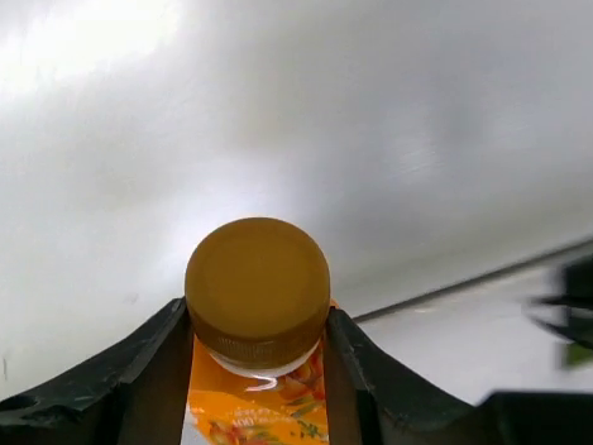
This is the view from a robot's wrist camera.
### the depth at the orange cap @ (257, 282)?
I'd estimate 13.2 centimeters.

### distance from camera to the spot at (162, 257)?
It's about 37.1 centimeters away.

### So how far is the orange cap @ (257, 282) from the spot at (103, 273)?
That's roughly 27.6 centimeters.

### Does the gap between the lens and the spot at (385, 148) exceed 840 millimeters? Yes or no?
No

